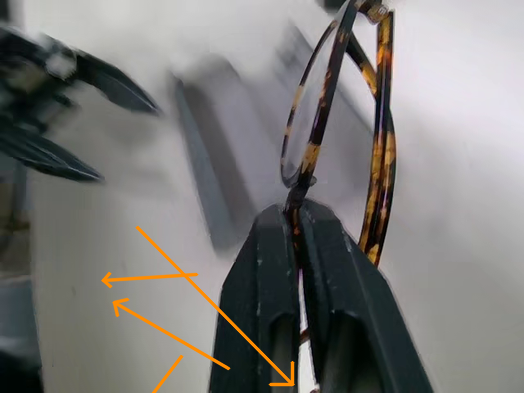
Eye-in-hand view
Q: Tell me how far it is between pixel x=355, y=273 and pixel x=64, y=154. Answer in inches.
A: Straight line: 8.0 inches.
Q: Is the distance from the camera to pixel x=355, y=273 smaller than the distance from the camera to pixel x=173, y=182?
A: Yep
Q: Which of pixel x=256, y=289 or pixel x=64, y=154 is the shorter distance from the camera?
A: The nearer one is pixel x=256, y=289.
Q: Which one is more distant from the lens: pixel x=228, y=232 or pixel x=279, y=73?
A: Pixel x=279, y=73 is more distant.
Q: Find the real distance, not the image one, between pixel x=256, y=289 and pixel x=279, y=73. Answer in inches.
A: Somewhere around 10.6 inches.
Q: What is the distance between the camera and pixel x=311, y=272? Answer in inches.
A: It's roughly 2.6 inches from the lens.
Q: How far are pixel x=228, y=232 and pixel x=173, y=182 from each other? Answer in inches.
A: It's about 2.6 inches.
